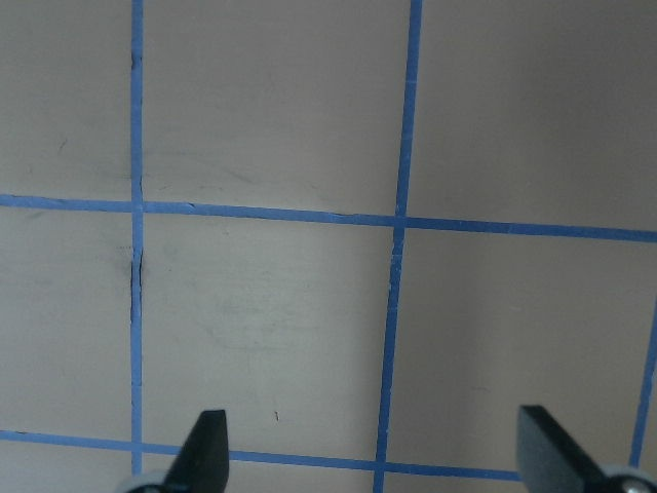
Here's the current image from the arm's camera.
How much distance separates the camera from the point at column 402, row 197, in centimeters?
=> 42.3 cm
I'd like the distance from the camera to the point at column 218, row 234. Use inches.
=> 17.1 in
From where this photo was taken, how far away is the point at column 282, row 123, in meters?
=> 0.418 m
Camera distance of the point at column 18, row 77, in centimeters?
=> 42.2 cm
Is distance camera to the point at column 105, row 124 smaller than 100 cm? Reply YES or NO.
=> YES
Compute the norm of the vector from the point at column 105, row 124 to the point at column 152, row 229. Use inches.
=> 4.0 in
